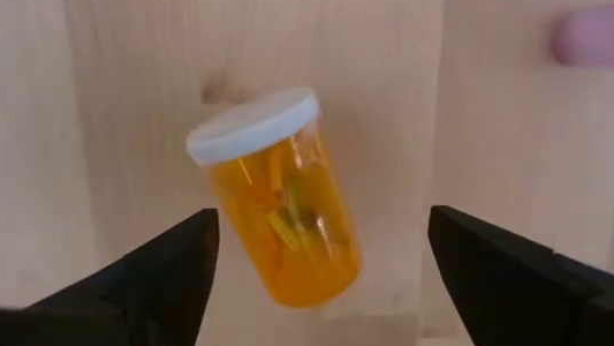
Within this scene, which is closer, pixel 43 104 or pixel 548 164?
pixel 43 104

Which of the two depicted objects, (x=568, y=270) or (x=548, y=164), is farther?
(x=548, y=164)

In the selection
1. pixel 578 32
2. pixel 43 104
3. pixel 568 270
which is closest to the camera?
pixel 568 270

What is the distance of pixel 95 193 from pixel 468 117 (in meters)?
0.156

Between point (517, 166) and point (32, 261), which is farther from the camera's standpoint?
point (517, 166)

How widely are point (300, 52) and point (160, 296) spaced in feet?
0.339

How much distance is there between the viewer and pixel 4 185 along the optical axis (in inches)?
5.44

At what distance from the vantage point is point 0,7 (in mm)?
123

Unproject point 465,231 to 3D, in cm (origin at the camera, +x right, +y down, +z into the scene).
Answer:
(3.8, 1.4, 9.2)

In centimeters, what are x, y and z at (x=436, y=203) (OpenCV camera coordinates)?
(5.6, 1.3, 16.7)

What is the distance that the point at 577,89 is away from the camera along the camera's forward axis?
163 millimetres

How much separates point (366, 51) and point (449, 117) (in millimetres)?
45

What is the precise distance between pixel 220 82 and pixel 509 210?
0.139 meters

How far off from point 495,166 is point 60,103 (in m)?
0.180

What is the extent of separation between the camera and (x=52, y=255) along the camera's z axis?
148 mm

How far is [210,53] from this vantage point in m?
0.137

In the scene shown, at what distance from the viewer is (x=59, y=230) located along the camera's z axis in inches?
5.73

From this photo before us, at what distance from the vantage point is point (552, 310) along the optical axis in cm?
6.7

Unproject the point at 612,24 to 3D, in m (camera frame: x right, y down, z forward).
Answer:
(0.126, -0.061, 0.158)

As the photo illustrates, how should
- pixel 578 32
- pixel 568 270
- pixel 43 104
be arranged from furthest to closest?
pixel 578 32, pixel 43 104, pixel 568 270

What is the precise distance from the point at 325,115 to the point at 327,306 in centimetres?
8.7

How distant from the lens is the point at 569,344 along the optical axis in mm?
63

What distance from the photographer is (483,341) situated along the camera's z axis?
0.280 ft
